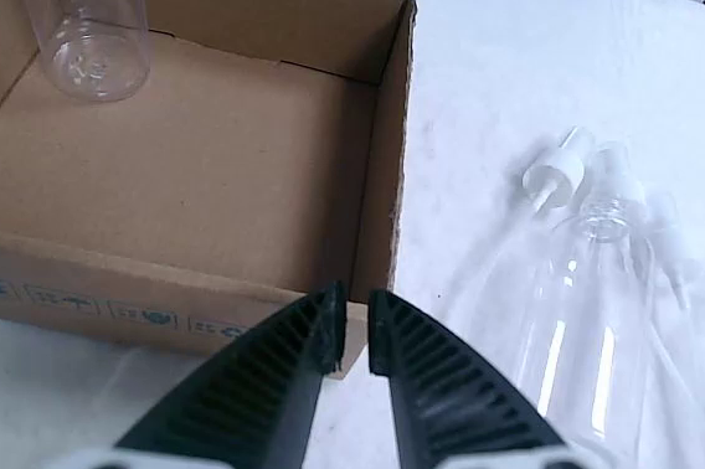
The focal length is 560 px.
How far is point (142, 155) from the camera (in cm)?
28.1
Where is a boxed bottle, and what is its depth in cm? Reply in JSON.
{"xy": [89, 8], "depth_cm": 26.4}
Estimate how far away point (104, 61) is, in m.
0.28
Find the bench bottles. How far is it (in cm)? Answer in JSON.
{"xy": [592, 331], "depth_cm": 26.3}
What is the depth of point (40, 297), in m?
0.19
